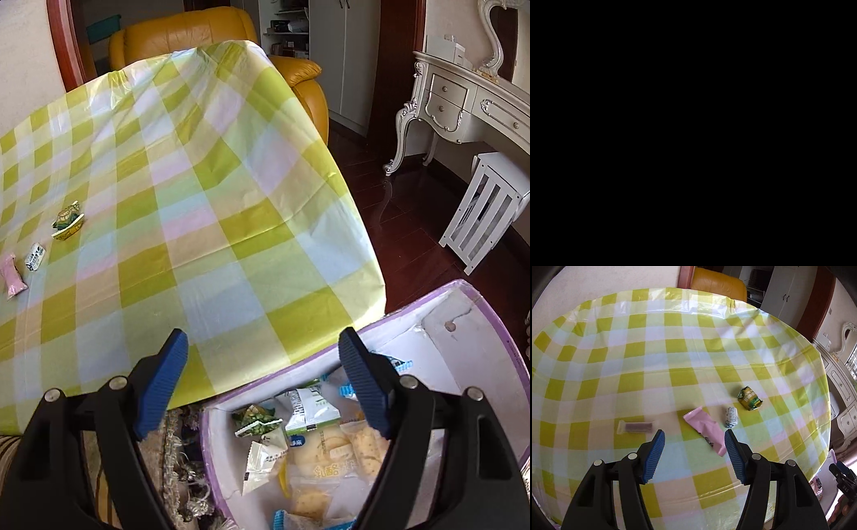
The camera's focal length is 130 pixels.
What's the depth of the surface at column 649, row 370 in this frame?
about 26.3 centimetres
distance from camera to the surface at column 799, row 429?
about 23.6 centimetres
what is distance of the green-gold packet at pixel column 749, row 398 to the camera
about 23.3 centimetres
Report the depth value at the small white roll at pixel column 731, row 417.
about 20.2 centimetres
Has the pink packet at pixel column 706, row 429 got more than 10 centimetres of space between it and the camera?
yes
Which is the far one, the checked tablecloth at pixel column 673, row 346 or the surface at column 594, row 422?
the checked tablecloth at pixel column 673, row 346
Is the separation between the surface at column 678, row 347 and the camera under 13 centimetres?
no
